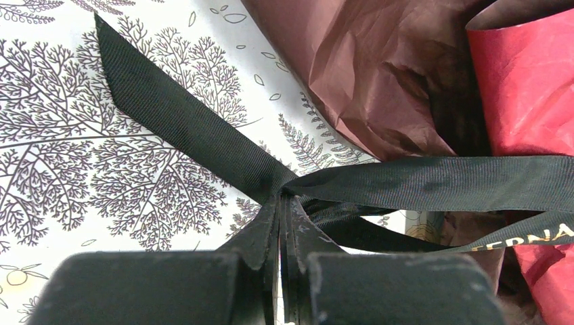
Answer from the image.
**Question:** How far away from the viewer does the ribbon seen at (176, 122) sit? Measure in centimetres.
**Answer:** Estimated at 13.7 centimetres.

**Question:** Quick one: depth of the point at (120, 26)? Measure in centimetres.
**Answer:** The depth is 12.6 centimetres.

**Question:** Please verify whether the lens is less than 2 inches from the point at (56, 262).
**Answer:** No.

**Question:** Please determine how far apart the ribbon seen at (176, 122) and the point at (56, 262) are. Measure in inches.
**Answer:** About 3.2 inches.

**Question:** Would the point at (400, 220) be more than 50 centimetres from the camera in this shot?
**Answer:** No.

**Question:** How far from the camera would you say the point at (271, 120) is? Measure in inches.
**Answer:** Its depth is about 6.1 inches.

